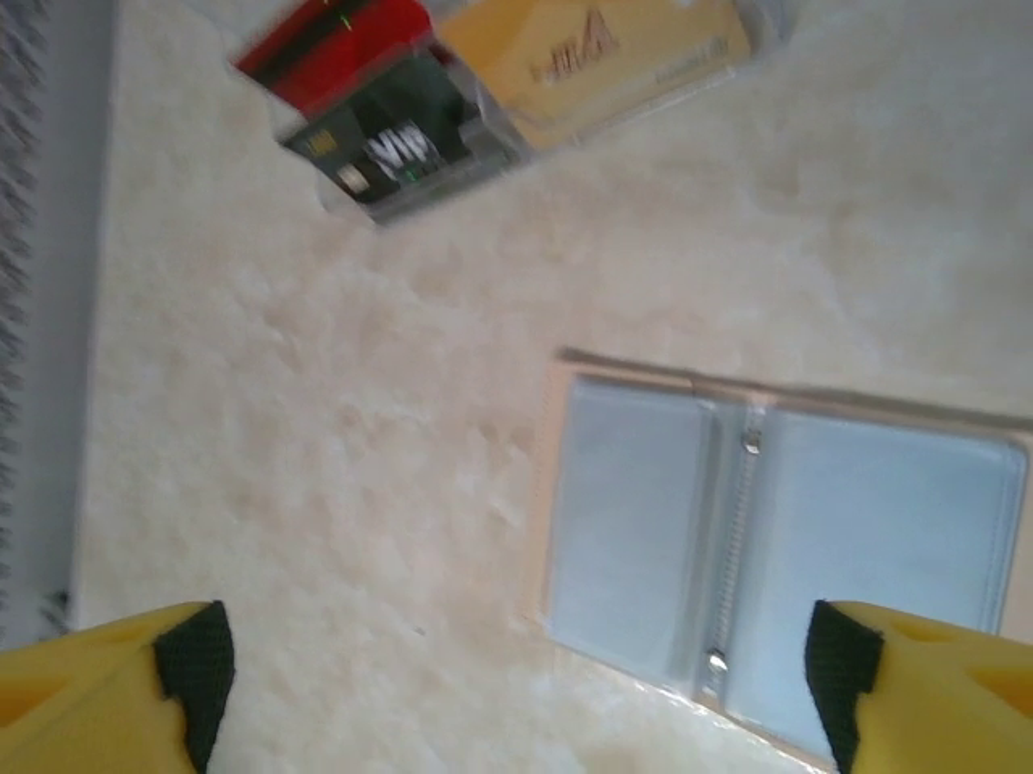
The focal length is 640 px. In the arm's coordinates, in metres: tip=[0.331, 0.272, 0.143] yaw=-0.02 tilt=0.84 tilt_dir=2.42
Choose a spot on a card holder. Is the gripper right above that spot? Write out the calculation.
Card holder: pixel (707, 507)
Going straight down, the gripper lands at: (785, 529)
Gap right in the picture ≈ -0.023 m
Gap up in the picture ≈ 0.005 m
Picture right, in the arm's axes = (cos(yaw), sin(yaw)) = (cos(-0.02), sin(-0.02)) = (1.000, -0.020)
Picture up, in the arm's axes = (-sin(yaw), cos(yaw)) = (0.020, 1.000)
Move = gap right × picture right + gap up × picture up = -0.023 × (1.000, -0.020) + 0.005 × (0.020, 1.000) = (-0.023, 0.005) m
Target = tip + move = (0.331, 0.272) + (-0.023, 0.005) = (0.308, 0.277) m
Distance to move = √((-0.023)² + 0.005²) = 0.024 m
Lined up (within 0.02 m)? 0.024 ≥ 0.02, so no
